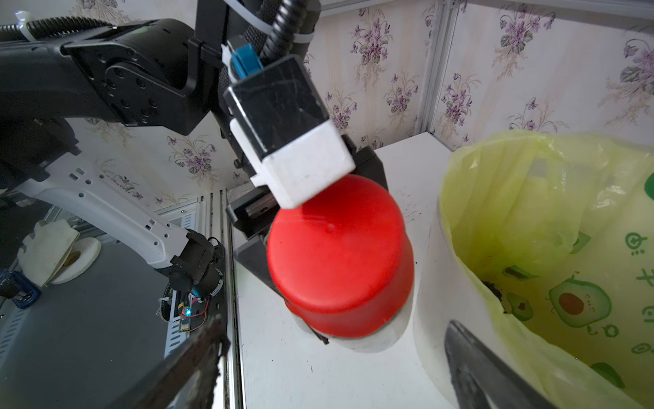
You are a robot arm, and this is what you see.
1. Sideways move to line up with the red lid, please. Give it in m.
0.004 m to the right.
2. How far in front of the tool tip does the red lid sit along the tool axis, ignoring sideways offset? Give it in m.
0.017 m.
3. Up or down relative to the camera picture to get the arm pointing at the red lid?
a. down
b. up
b
